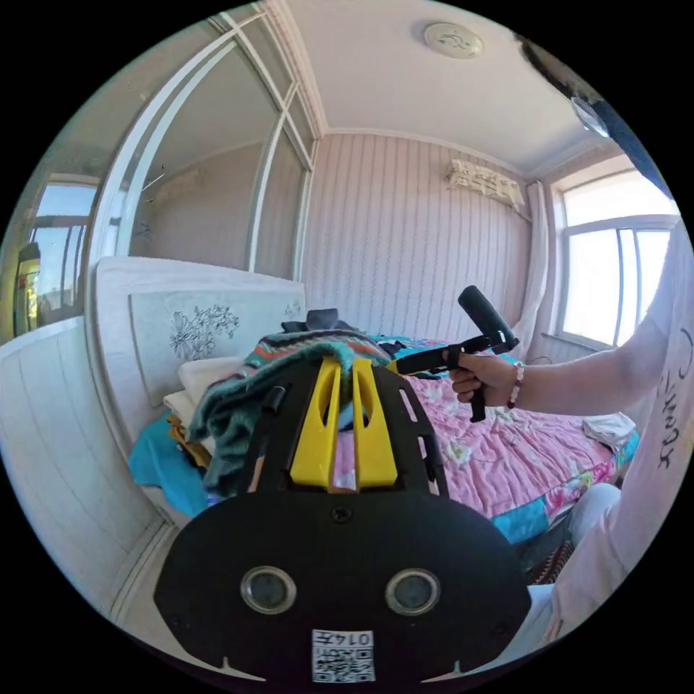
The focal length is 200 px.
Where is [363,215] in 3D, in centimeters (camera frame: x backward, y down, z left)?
(-223.1, -175.0, -18.7)

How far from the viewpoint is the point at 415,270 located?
2349 millimetres

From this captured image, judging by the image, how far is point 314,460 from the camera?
0.215 feet

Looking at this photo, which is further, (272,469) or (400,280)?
(400,280)

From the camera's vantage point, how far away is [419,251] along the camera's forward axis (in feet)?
7.48

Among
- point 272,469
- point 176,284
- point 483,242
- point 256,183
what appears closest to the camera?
point 272,469

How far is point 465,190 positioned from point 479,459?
3135 mm

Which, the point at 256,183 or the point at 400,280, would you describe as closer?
the point at 256,183

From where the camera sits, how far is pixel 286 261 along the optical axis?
7.436 ft

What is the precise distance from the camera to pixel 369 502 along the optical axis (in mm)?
49

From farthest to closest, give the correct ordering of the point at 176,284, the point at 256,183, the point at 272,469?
the point at 256,183, the point at 176,284, the point at 272,469

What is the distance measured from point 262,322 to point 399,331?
1.71 metres

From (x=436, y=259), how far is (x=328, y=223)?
4.745 ft

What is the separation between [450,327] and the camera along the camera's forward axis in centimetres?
246.6

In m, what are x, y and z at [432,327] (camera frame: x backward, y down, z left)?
(-2.498, -0.343, -1.079)

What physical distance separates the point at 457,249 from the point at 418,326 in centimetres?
115.3

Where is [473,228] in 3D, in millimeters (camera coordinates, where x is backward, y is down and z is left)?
(-2099, -1658, -1638)

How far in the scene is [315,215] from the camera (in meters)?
2.28

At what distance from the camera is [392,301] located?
8.128 ft

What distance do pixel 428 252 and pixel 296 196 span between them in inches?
71.63

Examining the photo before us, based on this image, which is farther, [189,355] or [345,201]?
[345,201]

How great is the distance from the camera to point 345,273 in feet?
8.04

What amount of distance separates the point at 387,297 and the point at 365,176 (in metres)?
1.69
